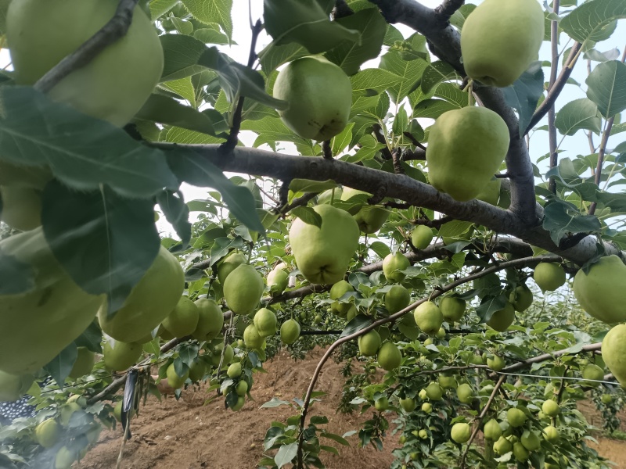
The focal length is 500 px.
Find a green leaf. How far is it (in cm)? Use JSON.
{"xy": [99, 238], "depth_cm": 28.2}
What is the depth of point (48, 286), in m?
0.320
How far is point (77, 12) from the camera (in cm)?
28.2
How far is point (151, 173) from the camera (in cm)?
25.3
